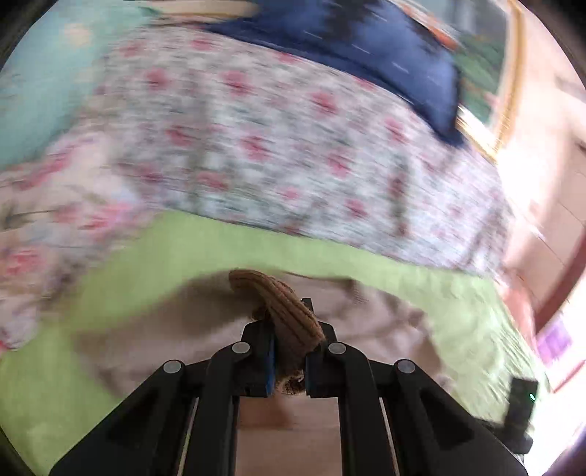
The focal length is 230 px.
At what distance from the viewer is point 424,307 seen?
46.6cm

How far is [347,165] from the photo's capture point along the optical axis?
1.205ft

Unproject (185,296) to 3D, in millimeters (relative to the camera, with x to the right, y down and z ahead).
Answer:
(-148, 71, 297)

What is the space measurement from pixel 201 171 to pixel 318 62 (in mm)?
274

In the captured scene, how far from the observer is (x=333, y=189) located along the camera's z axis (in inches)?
15.94

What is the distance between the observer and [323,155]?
0.352 metres

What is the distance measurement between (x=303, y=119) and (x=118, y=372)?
1.462 ft

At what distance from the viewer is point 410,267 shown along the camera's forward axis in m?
0.555

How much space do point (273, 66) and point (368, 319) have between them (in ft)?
1.527

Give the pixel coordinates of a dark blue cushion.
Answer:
(366, 47)

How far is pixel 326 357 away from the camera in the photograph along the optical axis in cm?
7.5

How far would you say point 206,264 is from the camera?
347 mm

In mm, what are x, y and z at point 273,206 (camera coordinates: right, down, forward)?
(-27, -75, 417)

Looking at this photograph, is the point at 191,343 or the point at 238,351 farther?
the point at 191,343

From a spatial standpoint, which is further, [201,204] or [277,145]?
[201,204]

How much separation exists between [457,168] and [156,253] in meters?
0.708

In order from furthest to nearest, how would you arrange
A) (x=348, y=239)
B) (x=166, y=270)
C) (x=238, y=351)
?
(x=348, y=239) → (x=166, y=270) → (x=238, y=351)

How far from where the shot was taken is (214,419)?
0.147 feet
